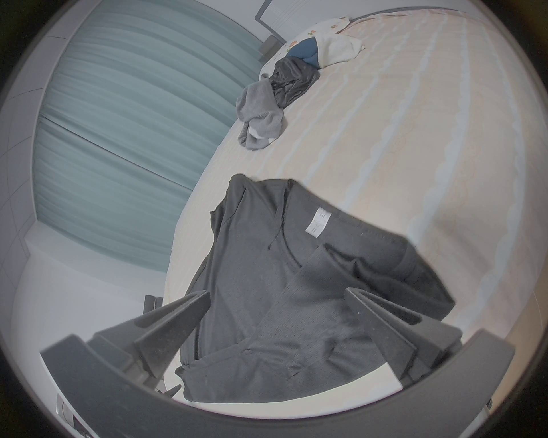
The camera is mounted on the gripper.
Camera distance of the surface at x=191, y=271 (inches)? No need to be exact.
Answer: 18 inches
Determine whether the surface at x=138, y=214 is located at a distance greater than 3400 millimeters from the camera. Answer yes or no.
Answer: no
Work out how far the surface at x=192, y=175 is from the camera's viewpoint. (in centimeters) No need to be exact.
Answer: 141 centimeters
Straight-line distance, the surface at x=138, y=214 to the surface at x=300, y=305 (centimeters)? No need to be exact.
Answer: 212 centimeters
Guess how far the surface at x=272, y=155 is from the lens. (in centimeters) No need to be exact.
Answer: 31 centimeters
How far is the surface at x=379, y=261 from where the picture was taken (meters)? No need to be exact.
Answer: 0.10 meters
